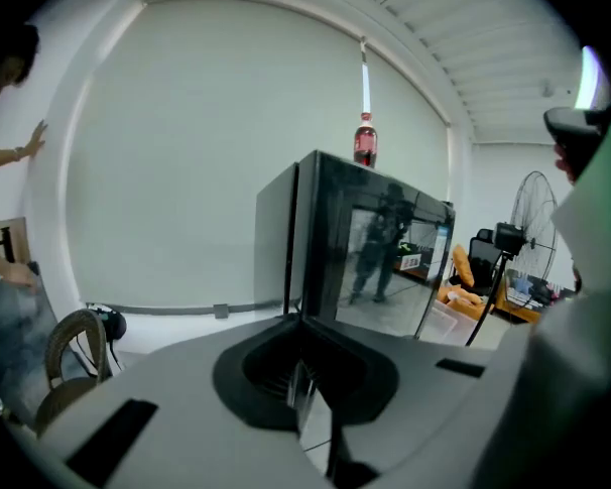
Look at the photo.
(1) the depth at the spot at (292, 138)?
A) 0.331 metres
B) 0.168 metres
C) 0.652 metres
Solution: C) 0.652 metres
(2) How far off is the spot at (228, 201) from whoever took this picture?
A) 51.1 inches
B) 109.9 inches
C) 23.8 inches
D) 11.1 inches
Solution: C) 23.8 inches
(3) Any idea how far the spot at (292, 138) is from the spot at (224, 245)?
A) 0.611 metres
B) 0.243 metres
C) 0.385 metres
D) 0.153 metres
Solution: A) 0.611 metres
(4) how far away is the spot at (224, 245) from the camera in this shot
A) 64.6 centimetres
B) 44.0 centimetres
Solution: A) 64.6 centimetres
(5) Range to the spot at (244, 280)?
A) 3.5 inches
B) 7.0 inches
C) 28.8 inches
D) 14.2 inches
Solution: C) 28.8 inches
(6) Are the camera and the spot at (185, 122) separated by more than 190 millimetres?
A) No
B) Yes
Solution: B) Yes
